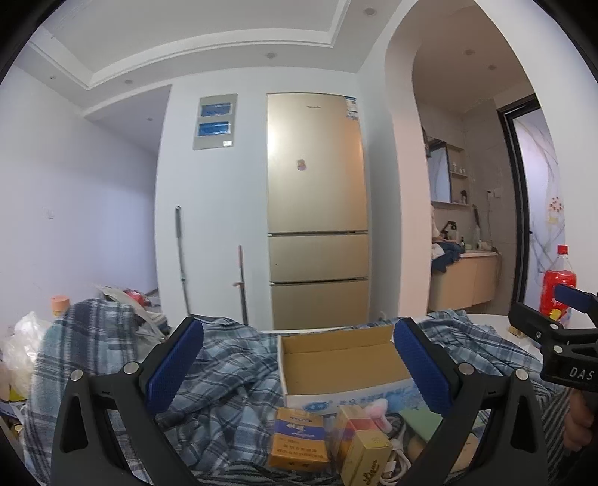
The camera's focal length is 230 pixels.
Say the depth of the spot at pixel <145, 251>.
305 cm
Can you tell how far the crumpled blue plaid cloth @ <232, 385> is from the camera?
26 cm
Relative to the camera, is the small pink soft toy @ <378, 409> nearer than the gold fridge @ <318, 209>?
yes
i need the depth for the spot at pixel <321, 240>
114 cm
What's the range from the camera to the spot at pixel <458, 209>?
173 cm
